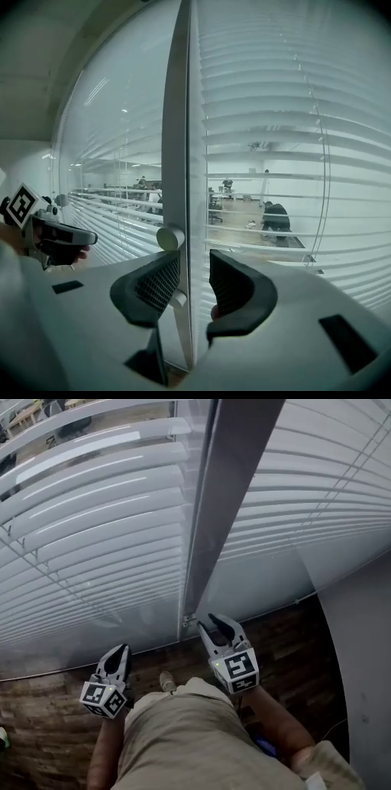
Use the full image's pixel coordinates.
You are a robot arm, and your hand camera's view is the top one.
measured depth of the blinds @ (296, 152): 4.2 in
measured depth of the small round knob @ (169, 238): 5.9 in
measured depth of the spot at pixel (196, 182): 6.0 in
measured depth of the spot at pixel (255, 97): 4.4 in
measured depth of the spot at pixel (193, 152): 5.6 in
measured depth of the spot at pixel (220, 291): 3.2 in
